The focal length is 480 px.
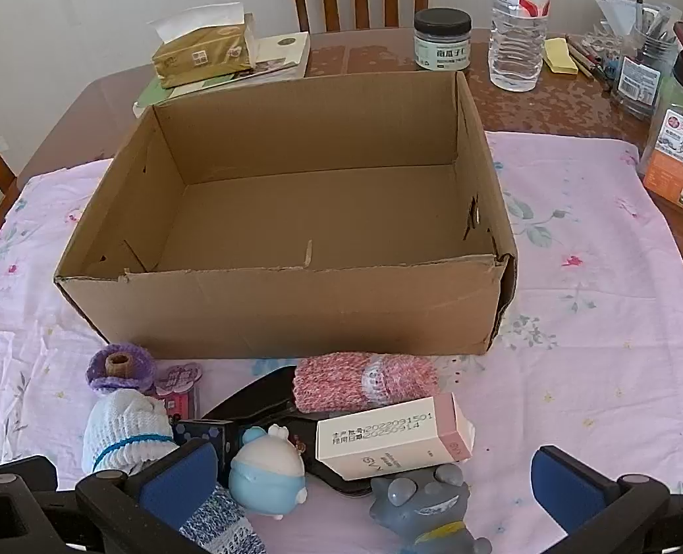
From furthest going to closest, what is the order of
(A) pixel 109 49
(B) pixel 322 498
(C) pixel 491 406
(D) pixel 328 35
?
1. (A) pixel 109 49
2. (D) pixel 328 35
3. (C) pixel 491 406
4. (B) pixel 322 498

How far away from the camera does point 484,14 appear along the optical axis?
1.232 meters

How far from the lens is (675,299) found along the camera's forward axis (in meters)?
0.334

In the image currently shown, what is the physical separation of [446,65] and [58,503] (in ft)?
1.983

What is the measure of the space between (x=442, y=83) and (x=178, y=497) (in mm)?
381

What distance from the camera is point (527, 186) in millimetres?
435

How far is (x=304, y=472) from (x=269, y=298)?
0.104 meters

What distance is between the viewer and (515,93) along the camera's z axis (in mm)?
549

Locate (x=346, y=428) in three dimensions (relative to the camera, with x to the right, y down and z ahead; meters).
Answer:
(0.002, 0.080, 0.254)

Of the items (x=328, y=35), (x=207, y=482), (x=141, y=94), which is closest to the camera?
(x=207, y=482)

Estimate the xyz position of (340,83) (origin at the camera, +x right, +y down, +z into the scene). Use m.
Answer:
(-0.003, -0.167, 0.400)

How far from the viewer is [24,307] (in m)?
0.424

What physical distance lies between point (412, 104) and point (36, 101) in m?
1.727

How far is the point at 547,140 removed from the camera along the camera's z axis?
476 mm

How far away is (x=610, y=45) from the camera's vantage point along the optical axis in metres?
0.603

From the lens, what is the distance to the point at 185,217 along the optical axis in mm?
465

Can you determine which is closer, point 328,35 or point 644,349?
point 644,349

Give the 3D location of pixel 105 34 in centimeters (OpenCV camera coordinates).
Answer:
(-77.2, -80.9, 133.1)

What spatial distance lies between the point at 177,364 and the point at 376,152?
26.0 centimetres

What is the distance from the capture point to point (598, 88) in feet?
1.802

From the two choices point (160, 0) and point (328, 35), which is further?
point (160, 0)

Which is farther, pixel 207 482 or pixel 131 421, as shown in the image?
pixel 131 421

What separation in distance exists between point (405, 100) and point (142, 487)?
0.385 metres
